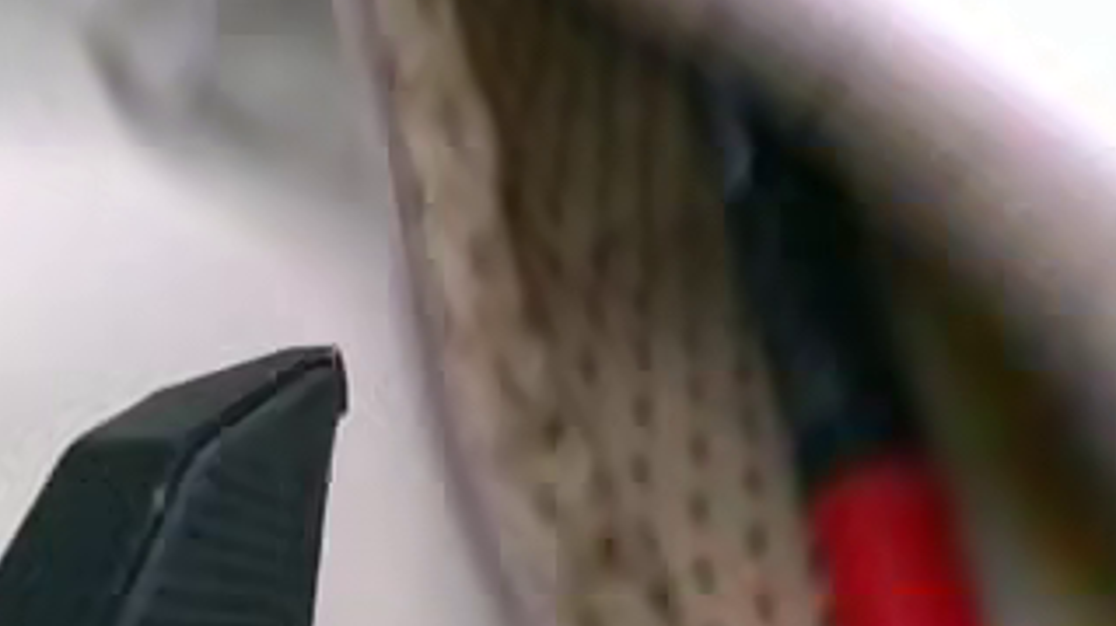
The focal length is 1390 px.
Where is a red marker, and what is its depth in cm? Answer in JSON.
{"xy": [883, 515], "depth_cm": 19.7}
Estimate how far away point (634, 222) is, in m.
0.214
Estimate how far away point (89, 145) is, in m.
0.185
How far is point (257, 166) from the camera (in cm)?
19.3
